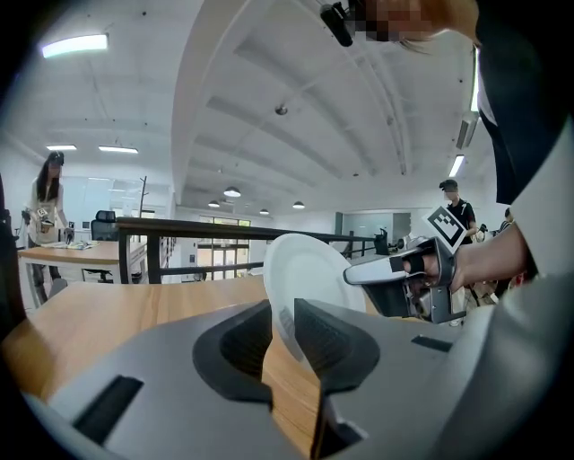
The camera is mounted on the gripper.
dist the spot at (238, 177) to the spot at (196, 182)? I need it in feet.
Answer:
Approximately 7.2 feet
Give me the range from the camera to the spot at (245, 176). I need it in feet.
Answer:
Approximately 17.9 feet
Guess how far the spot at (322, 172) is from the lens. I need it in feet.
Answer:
Approximately 16.9 feet
